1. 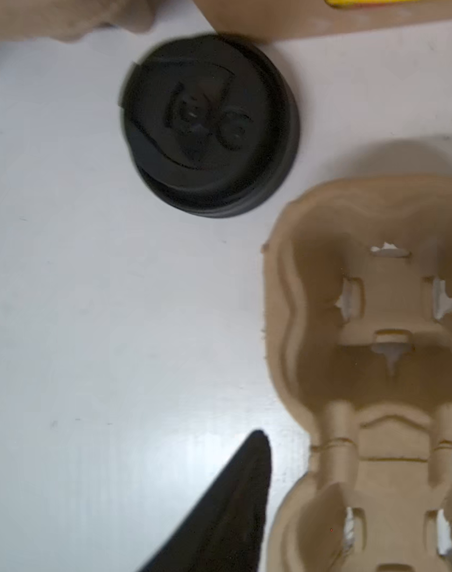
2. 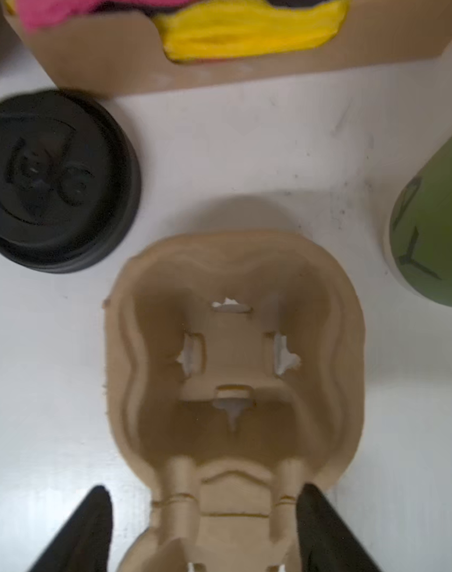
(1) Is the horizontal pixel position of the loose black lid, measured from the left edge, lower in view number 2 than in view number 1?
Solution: yes
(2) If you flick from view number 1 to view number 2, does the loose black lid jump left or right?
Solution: left
